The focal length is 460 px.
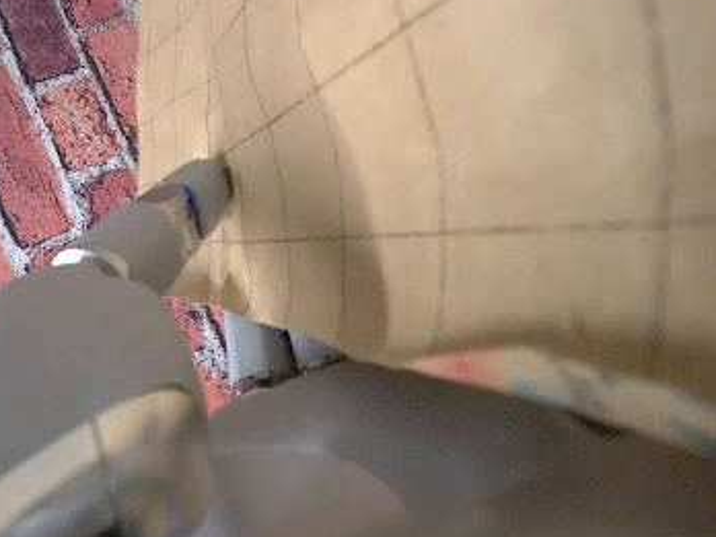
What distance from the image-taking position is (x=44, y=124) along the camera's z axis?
1.305ft

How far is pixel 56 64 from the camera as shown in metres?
0.411

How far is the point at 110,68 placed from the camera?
429mm

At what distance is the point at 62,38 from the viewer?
41.8 cm

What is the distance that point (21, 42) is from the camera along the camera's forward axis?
40.3 cm

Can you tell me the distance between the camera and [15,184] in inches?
14.98

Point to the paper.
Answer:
[500,114]

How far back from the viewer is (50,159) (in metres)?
0.395

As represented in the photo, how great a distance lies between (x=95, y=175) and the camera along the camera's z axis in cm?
40.8

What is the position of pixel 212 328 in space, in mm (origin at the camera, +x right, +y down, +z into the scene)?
(-143, 53, 427)
